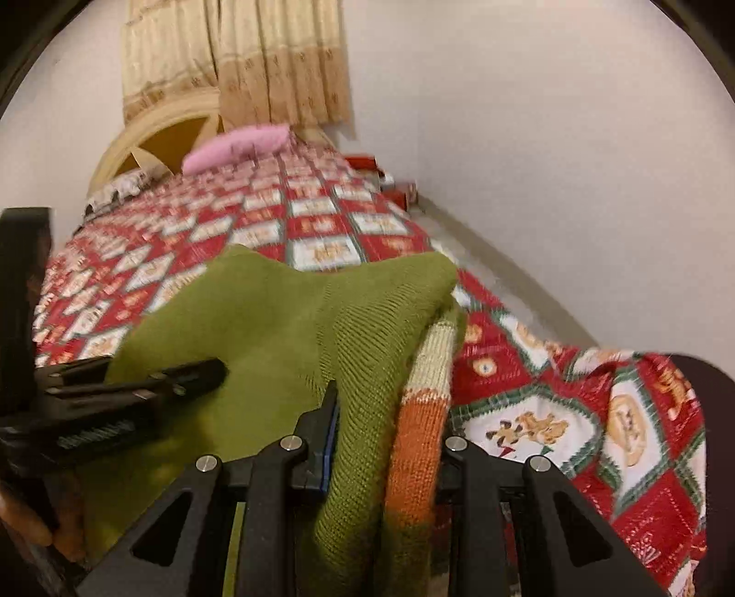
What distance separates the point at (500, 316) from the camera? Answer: 0.263 m.
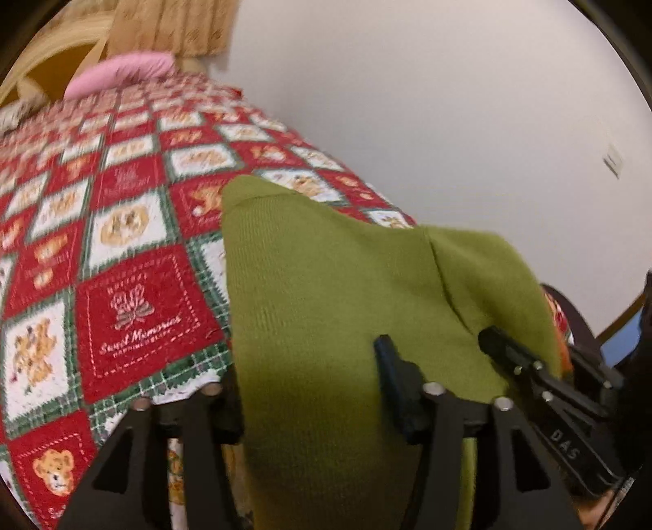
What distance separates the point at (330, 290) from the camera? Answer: 0.119 m.
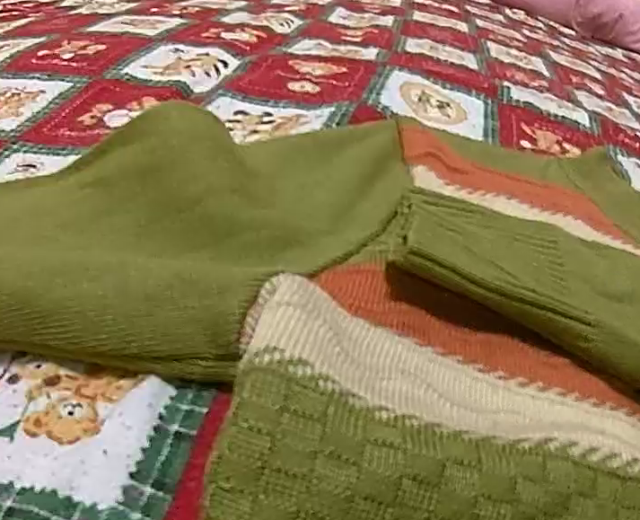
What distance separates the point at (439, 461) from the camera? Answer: 0.102 m.
